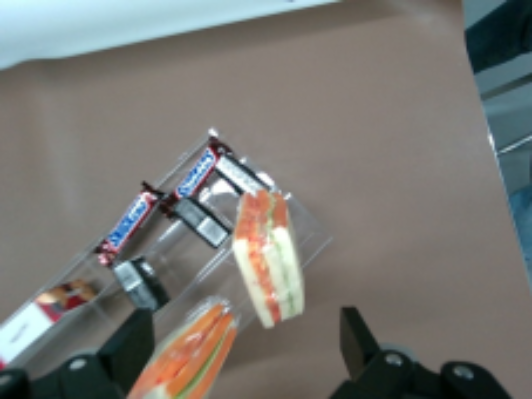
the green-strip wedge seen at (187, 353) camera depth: 0.286 m
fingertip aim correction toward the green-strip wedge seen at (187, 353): 0.065 m left, 0.101 m down
